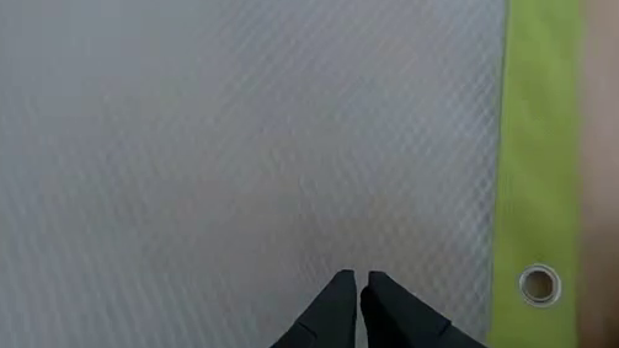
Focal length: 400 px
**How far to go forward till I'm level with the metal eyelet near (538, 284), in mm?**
19 mm

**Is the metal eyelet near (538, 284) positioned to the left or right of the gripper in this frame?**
Right

